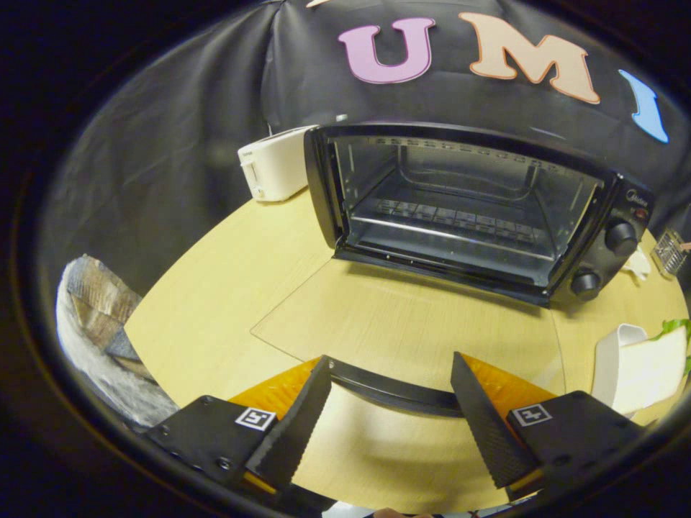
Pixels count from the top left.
Estimate, in the real 3D scene, the distance from the surface at (234,188) to the surface at (476,356). A rough figure will do. Don't use digits.

Thirty-two inches.

Estimate, in the real 3D scene, the distance from the surface at (391,317) to the surface at (499,293). A rough figure will do. Don't use digits.

Five inches.

Estimate, in the real 3D scene, the distance from the surface at (227,390) to the surface at (214,339). A rough figure will do. Don't use digits.

Three inches.

How far back from the lens is the surface at (214,339)? A rough figure will do. Don't use digits.

Ten inches.

Is the surface at (476,356) nearer the camera than the surface at (286,208), or is it the reverse?

The surface at (476,356).

Work out how far the surface at (234,188) is from the camera's viewpoint. A rough figure will do. Don't use digits.

Twenty-eight inches.

does the surface at (391,317) sit further than 7.7 inches away from the lens

Yes.

What's the distance from my viewpoint to the surface at (499,293)? A rough figure will do. Don't use digits.

Eight inches.

